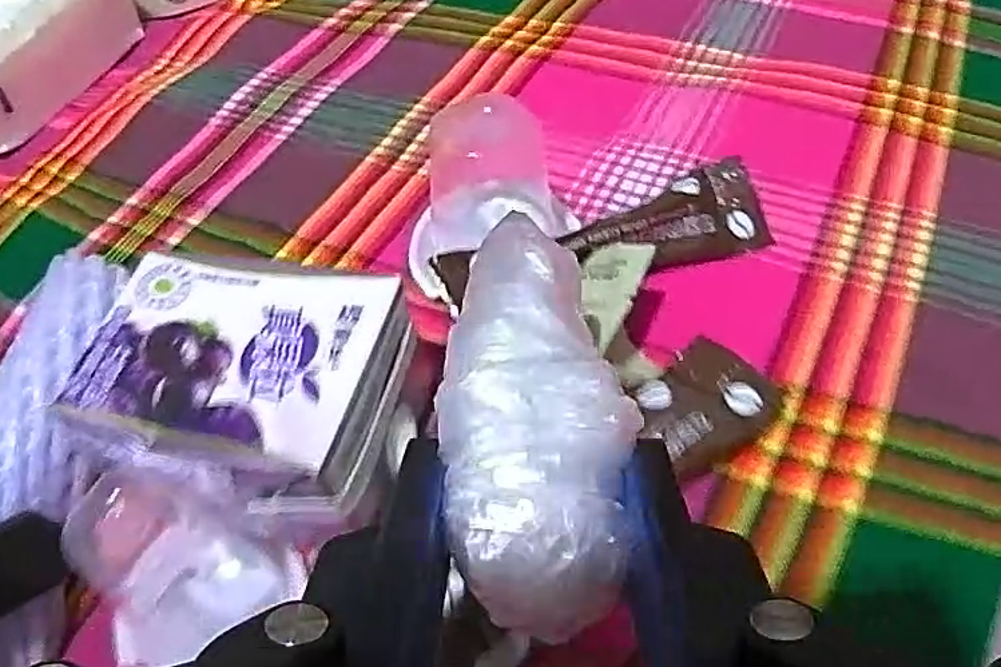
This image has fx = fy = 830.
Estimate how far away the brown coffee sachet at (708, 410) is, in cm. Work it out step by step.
Actual size ≈ 2.3 cm
Edge pixels: (671, 366), (739, 447)
Apparent size = sqrt((739 - 671)^2 + (447 - 366)^2) = 106 px
Depth = focal length * actual size / apparent size = 830 * 2.3 / 106 = 18.0 cm
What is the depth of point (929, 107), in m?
0.24
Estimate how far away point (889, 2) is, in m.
0.29
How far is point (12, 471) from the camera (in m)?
0.15
